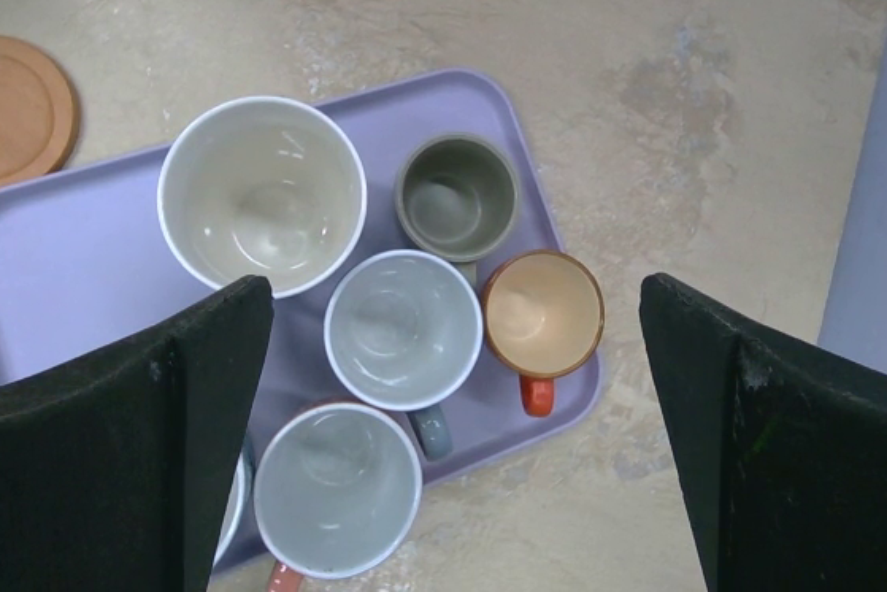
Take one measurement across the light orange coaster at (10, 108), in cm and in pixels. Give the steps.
True span: about 7.9 cm
Edge pixels: (10, 38), (10, 183)
Span in pixels = 183 - 38 = 145 px
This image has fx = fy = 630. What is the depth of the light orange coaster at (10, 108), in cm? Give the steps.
Distance from the camera = focal length * true span / span in pixels = 630 * 7.9 / 145 = 34.3 cm
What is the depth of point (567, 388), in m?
0.37
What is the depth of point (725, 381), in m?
0.10
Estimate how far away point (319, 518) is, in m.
0.28
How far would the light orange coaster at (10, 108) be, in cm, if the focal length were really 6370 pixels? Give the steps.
Distance from the camera = focal length * true span / span in pixels = 6370 * 7.9 / 145 = 347.1 cm
